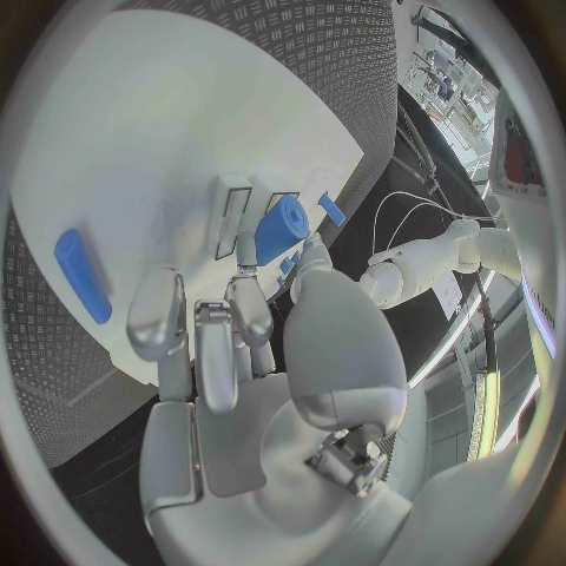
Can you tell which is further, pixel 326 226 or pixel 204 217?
pixel 326 226

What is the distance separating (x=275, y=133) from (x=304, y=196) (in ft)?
0.32

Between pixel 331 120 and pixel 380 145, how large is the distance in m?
0.26

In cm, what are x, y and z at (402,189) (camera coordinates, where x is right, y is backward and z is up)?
(54.8, -52.7, 32.7)

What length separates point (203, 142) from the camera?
64mm

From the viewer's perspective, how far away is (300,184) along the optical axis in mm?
159

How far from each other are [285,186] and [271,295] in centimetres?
36.5

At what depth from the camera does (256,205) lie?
0.369 feet

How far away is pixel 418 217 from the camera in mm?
587

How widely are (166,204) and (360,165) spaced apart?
1.105ft

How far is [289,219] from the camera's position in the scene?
0.368 ft

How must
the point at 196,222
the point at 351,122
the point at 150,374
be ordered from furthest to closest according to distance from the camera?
the point at 150,374 → the point at 351,122 → the point at 196,222

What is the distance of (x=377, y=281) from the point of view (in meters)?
0.30

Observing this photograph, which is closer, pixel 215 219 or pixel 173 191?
pixel 173 191

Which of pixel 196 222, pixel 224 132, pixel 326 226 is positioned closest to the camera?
pixel 224 132

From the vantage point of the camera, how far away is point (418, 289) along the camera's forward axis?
0.29 meters

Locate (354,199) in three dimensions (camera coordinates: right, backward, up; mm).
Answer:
(235, -432, 202)

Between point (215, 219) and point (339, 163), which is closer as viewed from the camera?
point (215, 219)

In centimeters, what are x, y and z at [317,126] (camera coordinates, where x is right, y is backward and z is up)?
(3.5, -11.3, 11.0)

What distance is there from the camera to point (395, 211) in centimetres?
60.7

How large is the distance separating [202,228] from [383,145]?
16.71 inches

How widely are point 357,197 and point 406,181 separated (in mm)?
326

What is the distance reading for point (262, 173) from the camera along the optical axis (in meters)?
0.11
